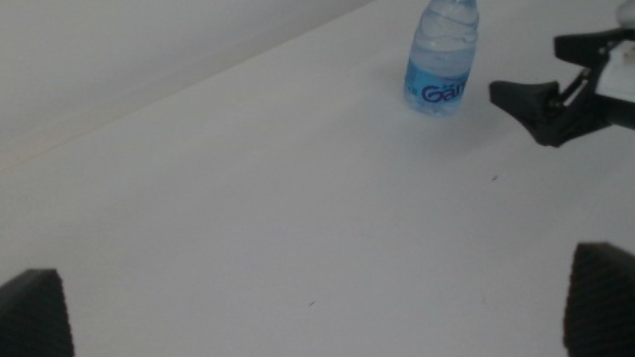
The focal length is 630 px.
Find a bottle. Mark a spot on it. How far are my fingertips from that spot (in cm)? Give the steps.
Where the fingertips would meet: pixel (317, 303), depth ≈ 11.9 cm
Bottle: pixel (443, 42), depth ≈ 62.6 cm
Ahead = object depth − fingertip depth = 62.6 − 11.9 = 50.7 cm
Right of the fingertips ≈ 14.0 cm
Down from the fingertips ≈ -13.5 cm
Straight-line distance = √(ahead² + right² + down²) = √(50.7² + 14.0² + (-13.5)²) = 54.3 cm
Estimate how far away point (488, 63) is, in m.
0.719
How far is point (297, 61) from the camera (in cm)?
72.6
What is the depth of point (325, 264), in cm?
54.6
